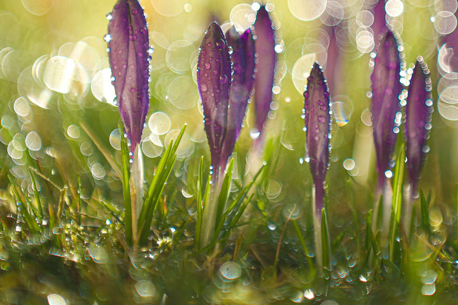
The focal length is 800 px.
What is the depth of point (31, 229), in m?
0.18
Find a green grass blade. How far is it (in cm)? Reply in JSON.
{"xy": [126, 187], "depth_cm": 17.8}
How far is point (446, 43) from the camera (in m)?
0.23
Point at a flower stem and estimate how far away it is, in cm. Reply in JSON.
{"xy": [316, 226], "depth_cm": 18.0}
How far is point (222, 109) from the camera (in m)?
0.18
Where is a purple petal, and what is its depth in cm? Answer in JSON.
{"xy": [129, 64], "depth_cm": 17.9}
